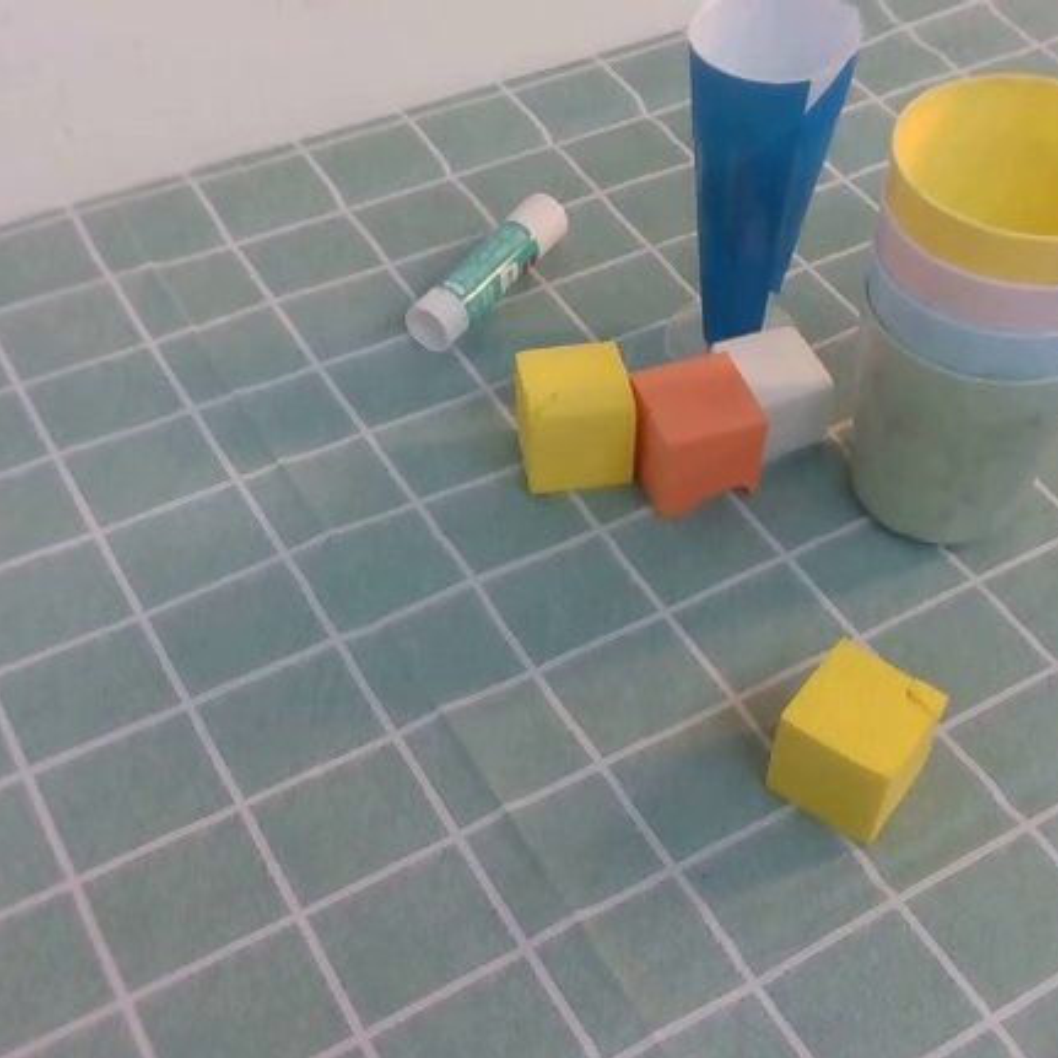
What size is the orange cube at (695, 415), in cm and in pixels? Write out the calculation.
Physical span ≈ 4.5 cm
Edges: (683, 362), (714, 496)
Apparent span = √((714 − 683)² + (496 − 362)²) = 138 px
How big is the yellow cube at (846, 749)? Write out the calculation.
Physical span ≈ 4.8 cm
Edges: (810, 814), (894, 667)
Apparent span = √((894 − 810)² + (814 − 667)²) = 169 px
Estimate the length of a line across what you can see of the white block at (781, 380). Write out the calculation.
Physical span ≈ 4.2 cm
Edges: (759, 333), (811, 444)
Apparent span = √((811 − 759)² + (444 − 333)²) = 123 px
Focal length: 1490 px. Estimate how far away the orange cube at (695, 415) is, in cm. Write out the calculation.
Depth = focal length × physical span / apparent span = 1490 × 4.5 / 138 = 48.6 cm
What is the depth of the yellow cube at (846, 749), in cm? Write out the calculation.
Depth = focal length × physical span / apparent span = 1490 × 4.8 / 169 = 42.3 cm
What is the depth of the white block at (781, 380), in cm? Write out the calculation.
Depth = focal length × physical span / apparent span = 1490 × 4.2 / 123 = 50.9 cm
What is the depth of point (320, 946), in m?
0.398
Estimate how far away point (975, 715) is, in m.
0.455
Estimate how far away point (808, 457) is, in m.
0.522
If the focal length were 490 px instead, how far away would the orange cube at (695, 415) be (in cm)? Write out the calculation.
Depth = focal length × physical span / apparent span = 490 × 4.5 / 138 = 16.0 cm
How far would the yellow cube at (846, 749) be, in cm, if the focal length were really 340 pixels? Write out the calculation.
Depth = focal length × physical span / apparent span = 340 × 4.8 / 169 = 9.7 cm
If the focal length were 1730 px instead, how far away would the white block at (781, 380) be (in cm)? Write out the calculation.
Depth = focal length × physical span / apparent span = 1730 × 4.2 / 123 = 59.1 cm
